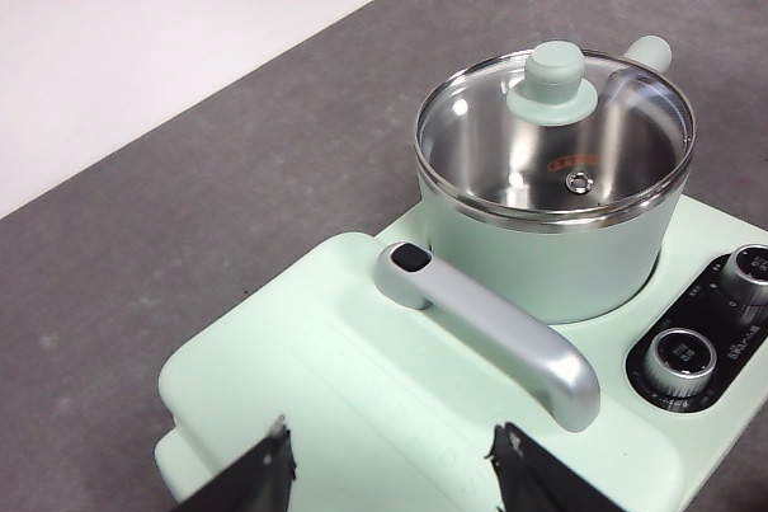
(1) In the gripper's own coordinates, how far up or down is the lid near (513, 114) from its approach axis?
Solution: In gripper coordinates, the vertical correction needed to align with the lid near (513, 114) is 2.2 inches up.
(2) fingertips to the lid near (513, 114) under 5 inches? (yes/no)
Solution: no
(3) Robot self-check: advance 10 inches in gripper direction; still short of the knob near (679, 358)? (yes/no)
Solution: no
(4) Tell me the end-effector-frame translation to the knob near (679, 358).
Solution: The gripper should go 6.0 inches right, 2.5 inches down and 6.9 inches forward.
